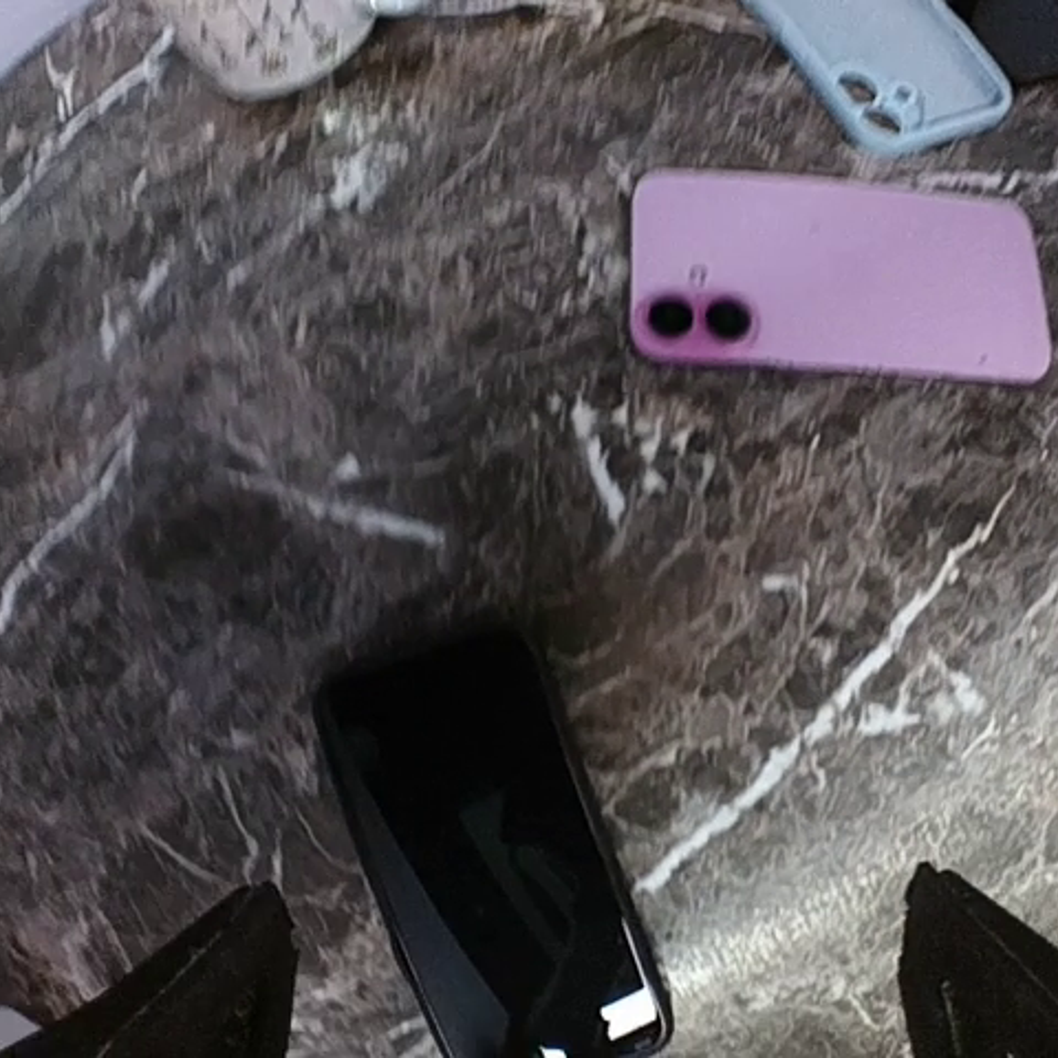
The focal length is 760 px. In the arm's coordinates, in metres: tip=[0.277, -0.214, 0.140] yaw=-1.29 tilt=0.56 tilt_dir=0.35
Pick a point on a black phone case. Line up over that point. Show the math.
Black phone case: at (375, 849)
Where the gripper would land: (617, 769)
Error right in the image: about -0.074 m
Error up in the image: about -0.026 m
Image right, in the arm's axes = (cos(yaw), sin(yaw)) = (cos(-1.29), sin(-1.29)) = (0.277, -0.961)
Image up, in the arm's axes = (-sin(yaw), cos(yaw)) = (0.961, 0.277)
Move = error right * image right + error up * image up = -0.074 * (0.277, -0.961) + (-0.026) * (0.961, 0.277) = (-0.045, 0.064) m
New position = tip + move = (0.277, -0.214) + (-0.045, 0.064) = (0.232, -0.150) m
Length of the move = sqrt((-0.045)^2 + 0.064^2) = 0.078 m
Lined up already (within 0.02 m)? 0.078 >= 0.02, so no
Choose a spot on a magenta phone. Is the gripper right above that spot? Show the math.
Magenta phone: at (799, 274)
Where the gripper would land: (617, 769)
Error right in the image: about 0.063 m
Error up in the image: about 0.154 m
Image right, in the arm's axes = (cos(yaw), sin(yaw)) = (cos(-1.29), sin(-1.29)) = (0.277, -0.961)
Image up, in the arm's axes = (-sin(yaw), cos(yaw)) = (0.961, 0.277)
Move = error right * image right + error up * image up = 0.063 * (0.277, -0.961) + 0.154 * (0.961, 0.277) = (0.165, -0.018) m
New position = tip + move = (0.277, -0.214) + (0.165, -0.018) = (0.442, -0.232) m
Length of the move = sqrt(0.165^2 + (-0.018)^2) = 0.166 m
Lined up (within 0.02 m)? 0.166 >= 0.02, so no
